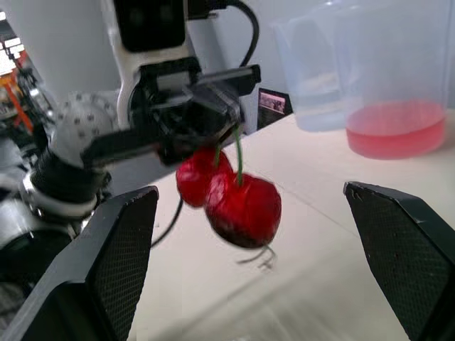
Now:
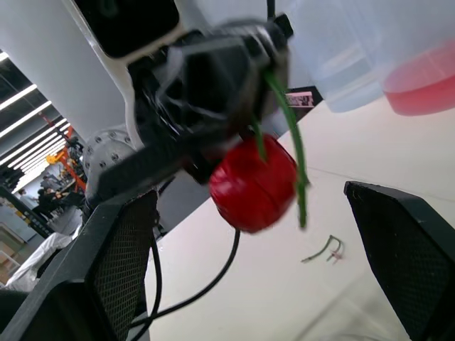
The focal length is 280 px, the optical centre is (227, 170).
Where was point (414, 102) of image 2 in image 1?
[367, 142]
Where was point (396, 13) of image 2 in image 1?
[374, 61]
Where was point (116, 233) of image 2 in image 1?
on the gripper
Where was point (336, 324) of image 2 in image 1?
[252, 325]
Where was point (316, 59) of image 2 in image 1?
[296, 75]
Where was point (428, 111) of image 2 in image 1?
[376, 154]
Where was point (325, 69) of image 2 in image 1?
[302, 87]
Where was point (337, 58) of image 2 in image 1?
[315, 80]
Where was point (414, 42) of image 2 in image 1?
[381, 91]
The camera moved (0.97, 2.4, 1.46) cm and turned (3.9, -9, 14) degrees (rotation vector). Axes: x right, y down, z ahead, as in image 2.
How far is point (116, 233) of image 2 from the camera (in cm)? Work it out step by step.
Match in image 1: it moves with the camera, so can't triangulate
Depth ~ 6.8 cm
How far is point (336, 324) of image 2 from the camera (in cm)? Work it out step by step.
Match in image 1: (252, 325)
Lens distortion: small
With the camera's turn undone = (252, 325) rotated by (-3.9, 9, -14) degrees = (342, 340)
Disparity in y = 340 - 324 = 16 px
Pixels from centre = 340 - 170 = 170 px
Depth = (focal length * move down - pixels from centre * move ahead) / disparity = (280 * 2.4 - 170 * 1.46) / 16 = (672 - 248.2) / 16 = 423.8 / 16 = 26.5 cm
